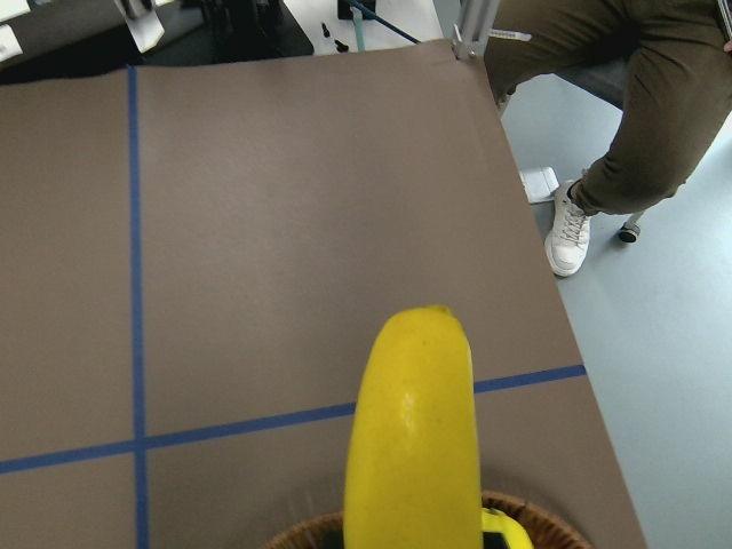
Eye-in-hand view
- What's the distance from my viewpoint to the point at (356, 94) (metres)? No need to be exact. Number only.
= 0.59
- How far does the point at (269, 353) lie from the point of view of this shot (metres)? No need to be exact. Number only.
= 0.48
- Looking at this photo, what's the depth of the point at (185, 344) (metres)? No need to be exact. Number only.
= 0.48
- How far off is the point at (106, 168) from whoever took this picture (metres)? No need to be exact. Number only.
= 0.54
